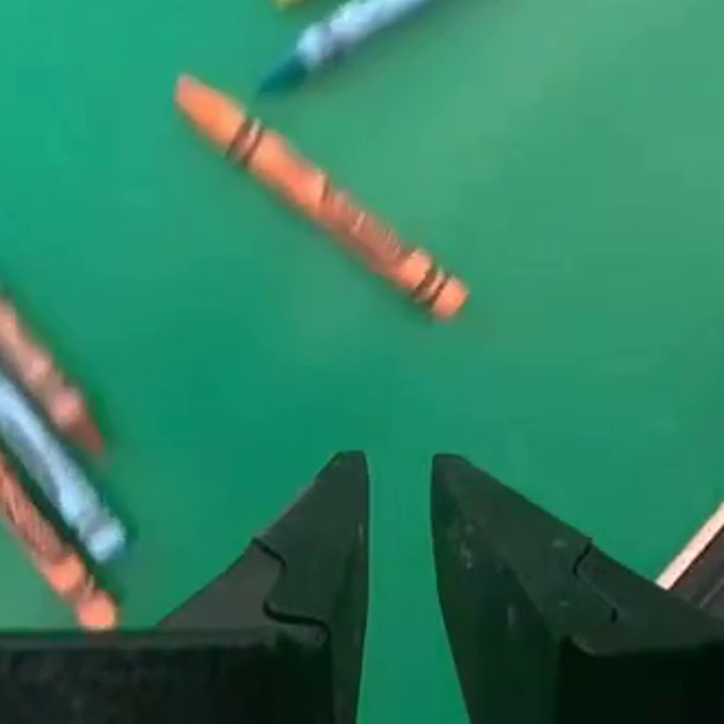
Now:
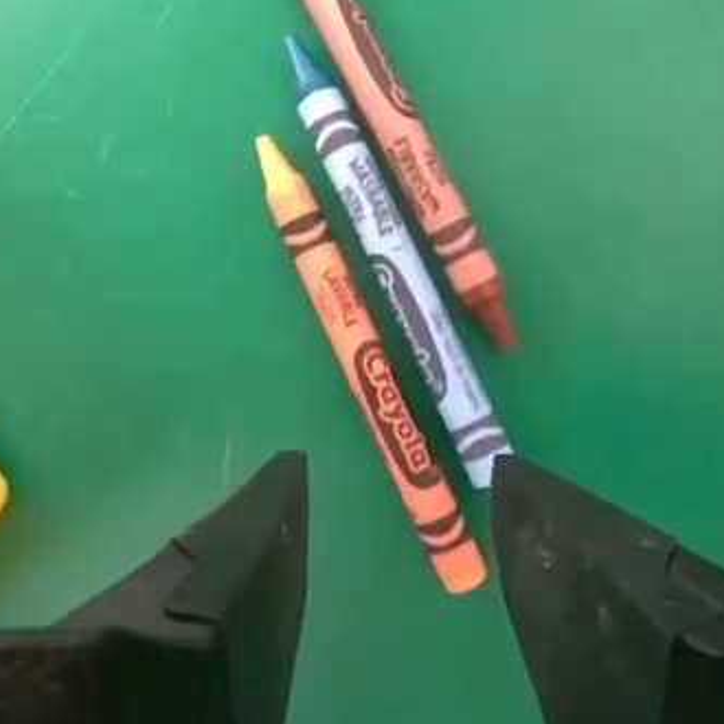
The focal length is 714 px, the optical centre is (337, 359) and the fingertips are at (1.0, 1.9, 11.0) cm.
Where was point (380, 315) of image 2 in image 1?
[3, 446]
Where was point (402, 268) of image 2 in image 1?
[13, 410]
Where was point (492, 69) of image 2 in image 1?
[56, 261]
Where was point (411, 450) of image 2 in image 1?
[44, 539]
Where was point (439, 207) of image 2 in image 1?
[33, 363]
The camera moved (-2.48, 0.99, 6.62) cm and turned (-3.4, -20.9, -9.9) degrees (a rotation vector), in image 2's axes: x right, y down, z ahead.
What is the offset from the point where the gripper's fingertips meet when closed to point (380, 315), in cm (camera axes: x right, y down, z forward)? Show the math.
In image 1: (3, 446)
Lens distortion: small
With the camera's turn undone = (3, 446) rotated by (3.4, 20.9, 9.9) degrees = (279, 365)
Parallax in x = 279 - 380 = -101 px
Pixels from centre = 279 - 337 = -58 px
Depth = (focal length * move right - pixels from centre * move ahead) / parallax = (714 * (-2.48) - (-58) * 6.62) / (-101) = (-1770.72 - (-383.96)) / (-101) = -1386.76 / (-101) = 13.7 cm
Right of the camera = (x - centre x) * depth / focal length = (380 - 337) * 13.7 / 714 = 0.8 cm
Down from the camera = (y - centre y) * depth / focal length = (315 - 359) * 13.7 / 714 = -0.8 cm
From the fingertips = (right, down, depth) - fingertips = (0.8, -0.8, 13.7) - (1.0, 1.9, 11.0) = (-0.2, -2.7, 2.7) cm
Between the fingers? no
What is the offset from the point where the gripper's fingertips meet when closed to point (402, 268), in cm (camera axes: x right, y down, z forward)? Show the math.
In image 1: (13, 410)
Lens distortion: small
With the camera's turn undone = (13, 410) rotated by (3.4, 20.9, 9.9) degrees = (292, 335)
Parallax in x = 292 - 402 = -110 px
Pixels from centre = 292 - 337 = -45 px
Depth = (focal length * move right - pixels from centre * move ahead) / parallax = (714 * (-2.48) - (-45) * 6.62) / (-110) = (-1770.72 - (-297.9)) / (-110) = -1472.82 / (-110) = 13.4 cm
Right of the camera = (x - centre x) * depth / focal length = (402 - 337) * 13.4 / 714 = 1.2 cm
Down from the camera = (y - centre y) * depth / focal length = (268 - 359) * 13.4 / 714 = -1.7 cm
From the fingertips = (right, down, depth) - fingertips = (1.2, -1.7, 13.4) - (1.0, 1.9, 11.0) = (0.2, -3.6, 2.4) cm
Between the fingers? no
